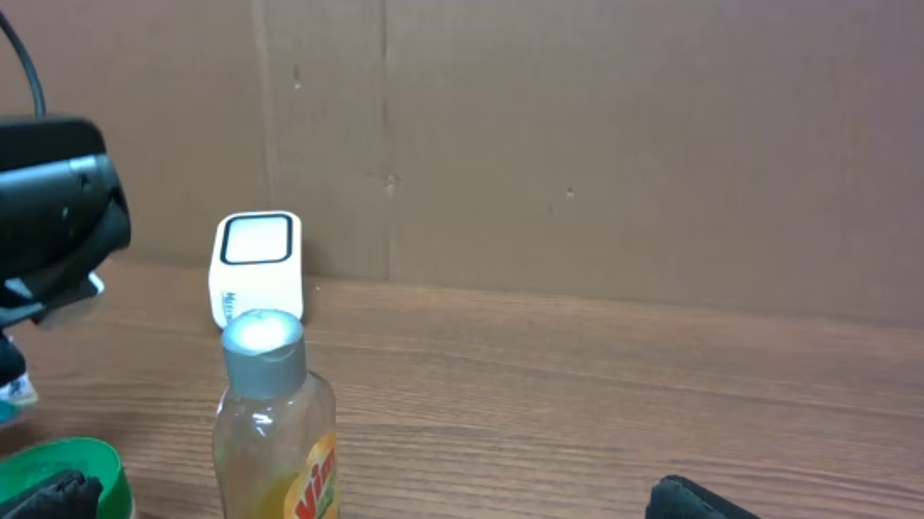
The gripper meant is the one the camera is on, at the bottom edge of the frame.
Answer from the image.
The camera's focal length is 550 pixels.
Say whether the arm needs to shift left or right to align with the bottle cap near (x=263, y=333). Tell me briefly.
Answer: left
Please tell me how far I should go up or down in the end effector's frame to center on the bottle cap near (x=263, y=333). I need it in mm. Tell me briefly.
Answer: Go 26 millimetres down.
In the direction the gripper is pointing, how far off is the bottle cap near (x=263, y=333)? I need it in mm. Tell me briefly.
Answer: Still 110 millimetres.
